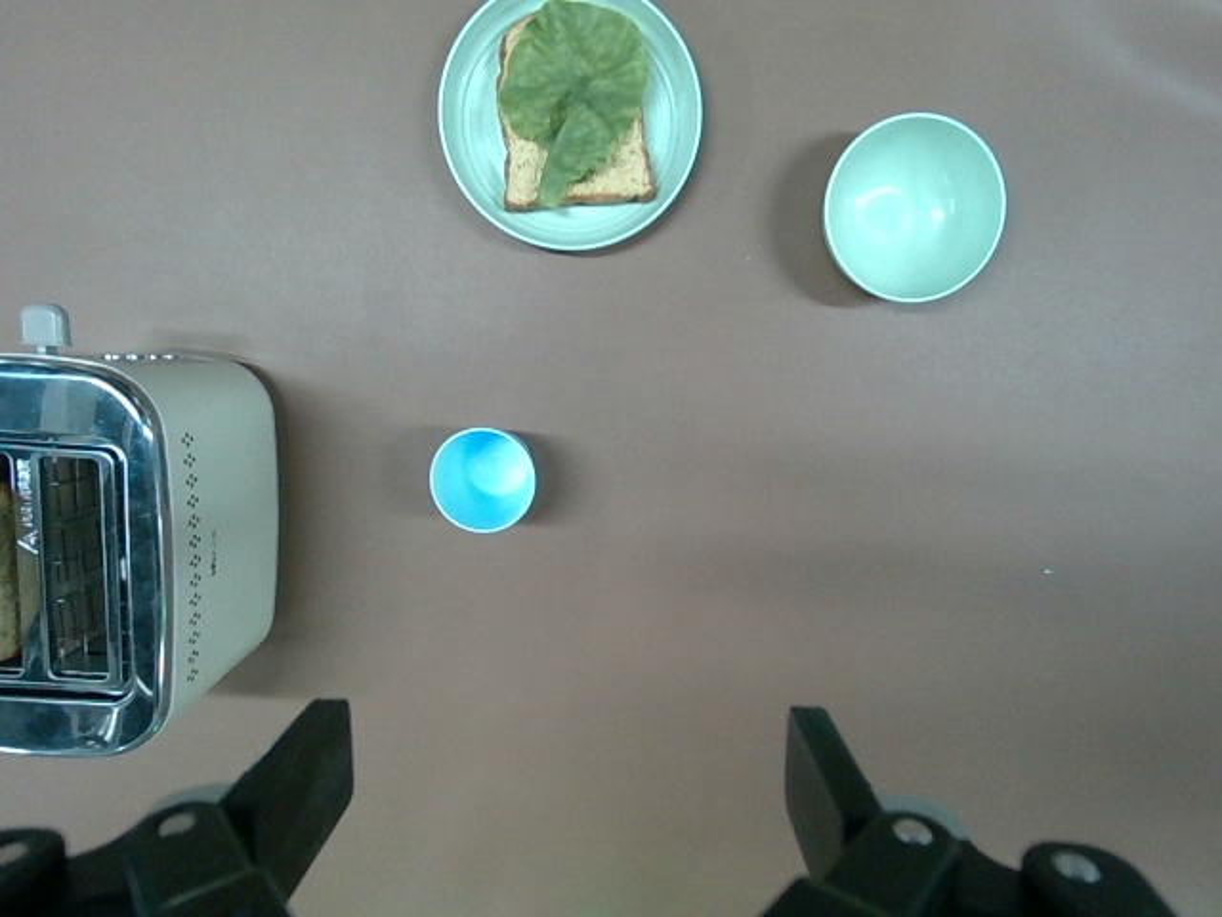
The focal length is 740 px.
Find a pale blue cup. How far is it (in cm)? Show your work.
Pixel: (482, 476)
Edge pixels: (430, 480), (535, 480)
Size in pixels = 535 − 430 = 105 px
True size ≈ 8.3 cm
Distance = focal length × true size ÷ size in pixels = 740 × 8.3 ÷ 105 = 58.5 cm
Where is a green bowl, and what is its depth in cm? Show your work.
Pixel: (913, 201)
Edge pixels: (914, 113), (914, 302)
Size in pixels = 302 − 113 = 189 px
True size ≈ 13.6 cm
Distance = focal length × true size ÷ size in pixels = 740 × 13.6 ÷ 189 = 53.2 cm
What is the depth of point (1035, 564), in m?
0.64
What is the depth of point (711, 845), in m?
0.68
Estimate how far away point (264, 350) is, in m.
0.60
